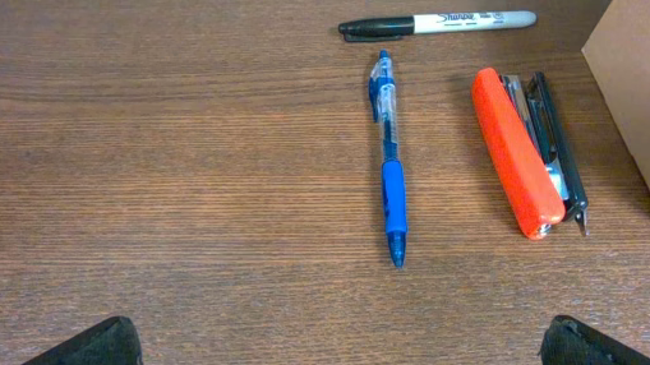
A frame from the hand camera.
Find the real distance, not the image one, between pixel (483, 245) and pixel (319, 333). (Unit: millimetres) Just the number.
92

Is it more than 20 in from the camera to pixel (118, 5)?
no

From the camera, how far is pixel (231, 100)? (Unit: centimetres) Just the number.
26.2

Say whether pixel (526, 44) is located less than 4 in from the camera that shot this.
no

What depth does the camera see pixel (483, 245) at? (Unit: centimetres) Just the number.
20.5

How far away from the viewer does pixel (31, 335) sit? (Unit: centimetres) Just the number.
19.4

